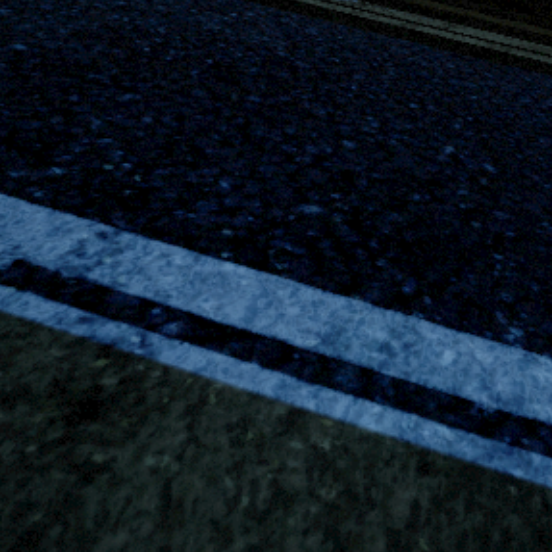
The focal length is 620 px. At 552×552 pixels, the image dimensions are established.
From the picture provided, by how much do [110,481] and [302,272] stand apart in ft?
1.85

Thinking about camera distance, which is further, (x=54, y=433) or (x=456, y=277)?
(x=456, y=277)

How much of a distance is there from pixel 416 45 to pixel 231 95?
1.50 meters

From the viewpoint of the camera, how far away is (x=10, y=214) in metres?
1.41

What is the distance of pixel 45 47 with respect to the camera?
7.70ft

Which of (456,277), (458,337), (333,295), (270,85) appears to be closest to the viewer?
(458,337)

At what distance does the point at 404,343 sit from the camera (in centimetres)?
116

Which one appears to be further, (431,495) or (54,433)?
(54,433)

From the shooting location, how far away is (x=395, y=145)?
1957mm

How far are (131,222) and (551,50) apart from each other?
10.7 feet

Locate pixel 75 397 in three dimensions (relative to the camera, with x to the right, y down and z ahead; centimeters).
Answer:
(-28, 17, 101)

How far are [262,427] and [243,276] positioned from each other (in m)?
0.39

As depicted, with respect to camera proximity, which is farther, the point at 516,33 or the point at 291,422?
the point at 516,33

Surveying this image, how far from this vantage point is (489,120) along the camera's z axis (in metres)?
2.29

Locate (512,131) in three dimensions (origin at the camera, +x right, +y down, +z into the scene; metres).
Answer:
(0.91, -0.55, 2.21)

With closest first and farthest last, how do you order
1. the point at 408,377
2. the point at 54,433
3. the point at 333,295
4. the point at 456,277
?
the point at 54,433 → the point at 408,377 → the point at 333,295 → the point at 456,277

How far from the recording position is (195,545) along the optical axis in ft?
2.77

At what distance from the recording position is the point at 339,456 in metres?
0.94

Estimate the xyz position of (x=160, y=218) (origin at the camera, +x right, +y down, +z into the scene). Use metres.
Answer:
(-0.25, -0.14, 1.45)

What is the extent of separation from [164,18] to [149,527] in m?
2.58

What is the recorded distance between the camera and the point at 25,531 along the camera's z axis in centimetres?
87

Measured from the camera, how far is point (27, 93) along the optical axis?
6.46 ft

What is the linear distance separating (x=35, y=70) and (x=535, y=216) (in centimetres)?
166
